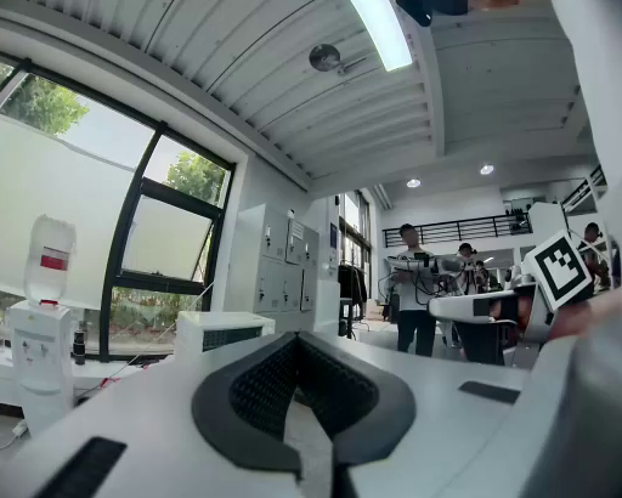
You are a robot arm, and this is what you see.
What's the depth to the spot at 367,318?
18.0 feet.

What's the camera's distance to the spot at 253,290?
4.4 feet.

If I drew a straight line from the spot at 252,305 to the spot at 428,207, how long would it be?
26.1 feet.

